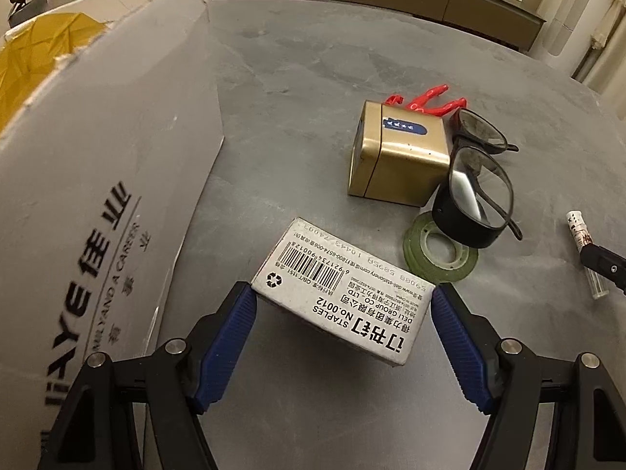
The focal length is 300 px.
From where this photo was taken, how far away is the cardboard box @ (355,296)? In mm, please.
111 mm
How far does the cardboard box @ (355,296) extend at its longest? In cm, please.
7 cm
